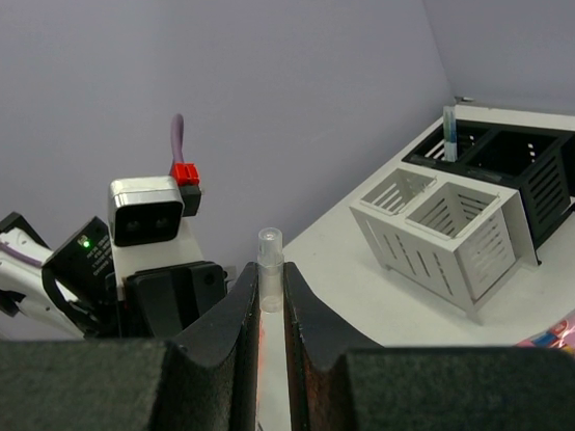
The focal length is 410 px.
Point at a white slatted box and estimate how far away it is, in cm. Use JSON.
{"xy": [430, 232], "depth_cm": 45.7}
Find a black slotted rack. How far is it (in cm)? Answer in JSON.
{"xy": [545, 150], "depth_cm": 46.2}
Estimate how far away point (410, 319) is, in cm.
54.4
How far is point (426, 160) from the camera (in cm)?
56.8
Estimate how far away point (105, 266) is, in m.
0.314
